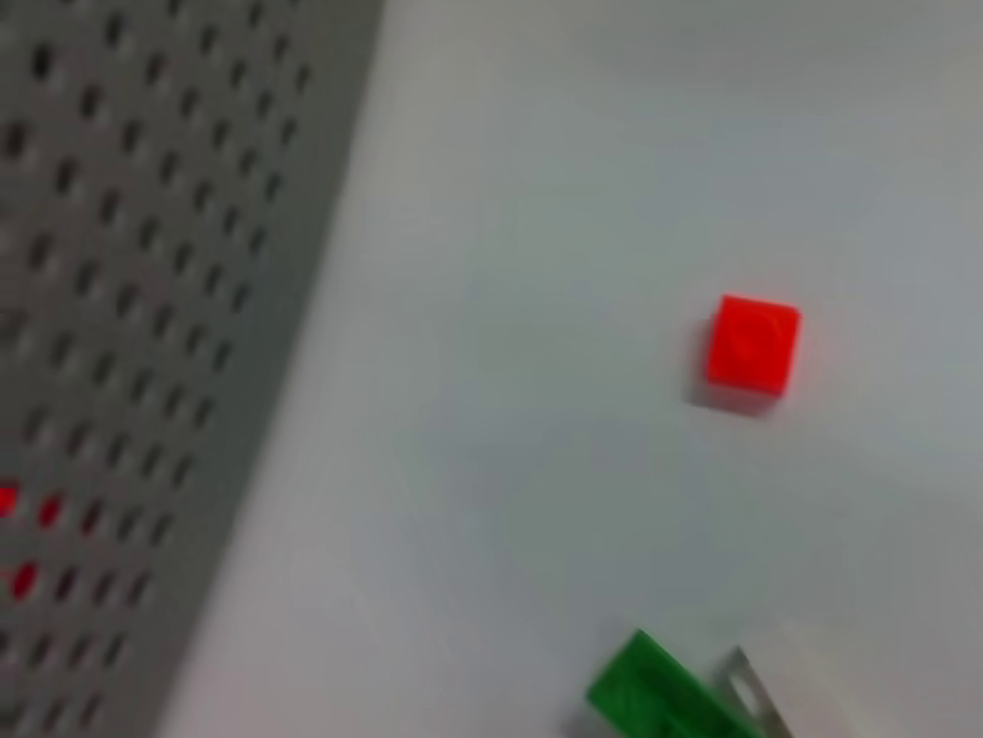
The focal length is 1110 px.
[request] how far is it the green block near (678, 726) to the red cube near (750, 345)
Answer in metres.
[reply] About 0.071m
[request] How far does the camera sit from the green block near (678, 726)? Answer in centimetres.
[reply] About 19.6cm
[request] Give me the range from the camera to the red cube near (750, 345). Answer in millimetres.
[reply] About 209mm
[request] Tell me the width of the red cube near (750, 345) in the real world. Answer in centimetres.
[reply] About 1.5cm
